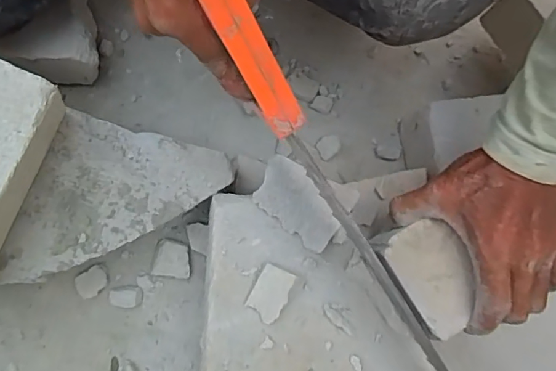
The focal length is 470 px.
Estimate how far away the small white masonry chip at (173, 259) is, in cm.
48.4
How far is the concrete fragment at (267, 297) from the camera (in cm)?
39.7
